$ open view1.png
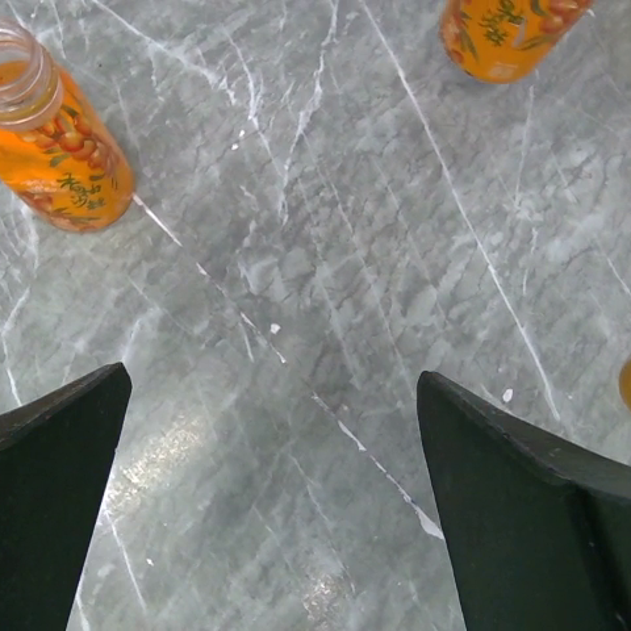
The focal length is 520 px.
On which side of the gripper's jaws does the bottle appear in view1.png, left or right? Left
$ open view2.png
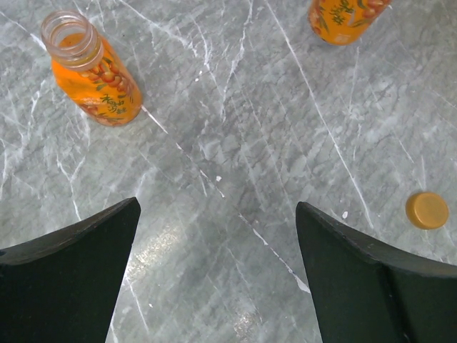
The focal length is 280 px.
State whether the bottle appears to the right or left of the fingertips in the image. Left
